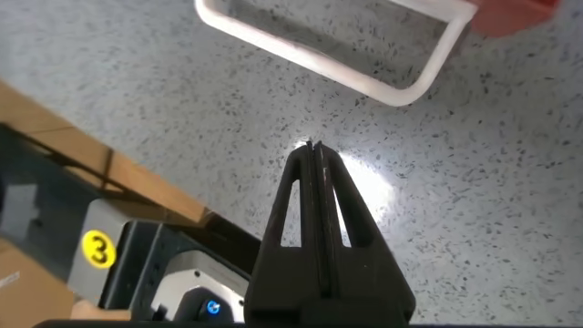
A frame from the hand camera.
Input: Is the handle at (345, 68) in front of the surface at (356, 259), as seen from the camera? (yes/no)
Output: no
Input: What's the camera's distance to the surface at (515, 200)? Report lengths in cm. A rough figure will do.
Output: about 19 centimeters
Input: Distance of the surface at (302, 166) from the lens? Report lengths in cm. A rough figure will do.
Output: about 11 centimeters
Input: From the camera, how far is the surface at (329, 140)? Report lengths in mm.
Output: about 216 millimeters
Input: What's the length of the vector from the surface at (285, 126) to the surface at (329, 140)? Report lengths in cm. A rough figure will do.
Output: about 3 centimeters
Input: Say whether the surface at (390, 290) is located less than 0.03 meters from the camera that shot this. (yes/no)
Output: no
